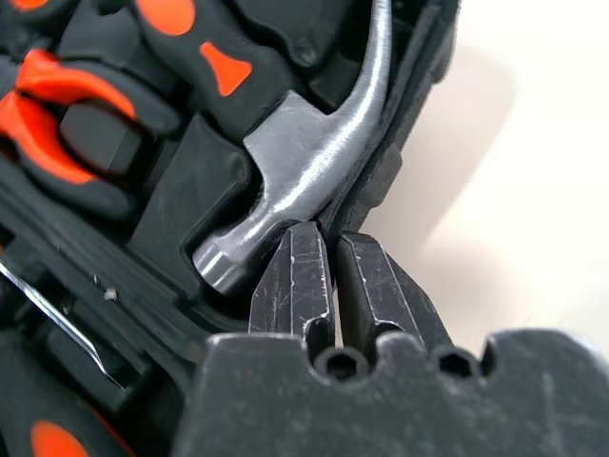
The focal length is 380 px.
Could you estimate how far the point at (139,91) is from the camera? Approx. 136 mm.
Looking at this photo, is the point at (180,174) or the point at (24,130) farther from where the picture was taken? The point at (24,130).
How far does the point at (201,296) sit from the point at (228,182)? Approx. 30 mm.
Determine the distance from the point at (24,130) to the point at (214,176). Approx. 89 mm.
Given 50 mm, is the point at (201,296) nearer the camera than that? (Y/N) N.
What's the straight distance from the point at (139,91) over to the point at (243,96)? Approx. 51 mm.
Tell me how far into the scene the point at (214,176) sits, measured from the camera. Approx. 102 mm.
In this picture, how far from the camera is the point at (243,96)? Approx. 109 mm.
